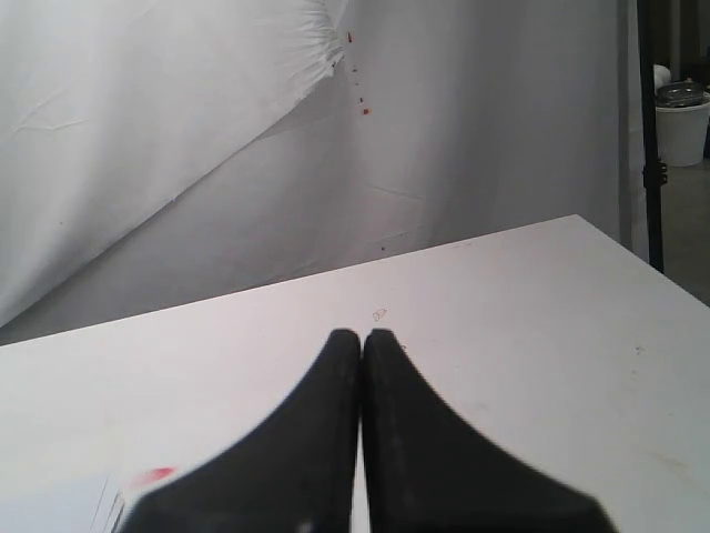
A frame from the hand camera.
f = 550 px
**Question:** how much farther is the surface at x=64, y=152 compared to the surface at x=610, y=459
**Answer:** 49.0 centimeters

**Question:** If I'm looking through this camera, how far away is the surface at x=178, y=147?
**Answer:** 87.4 centimeters

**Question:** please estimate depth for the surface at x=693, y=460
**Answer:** 34.5 centimeters

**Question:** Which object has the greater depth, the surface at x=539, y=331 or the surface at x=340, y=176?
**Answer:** The surface at x=340, y=176

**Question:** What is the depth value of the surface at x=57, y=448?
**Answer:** 47.1 centimeters

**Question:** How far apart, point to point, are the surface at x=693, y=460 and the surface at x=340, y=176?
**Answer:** 70.0 centimeters

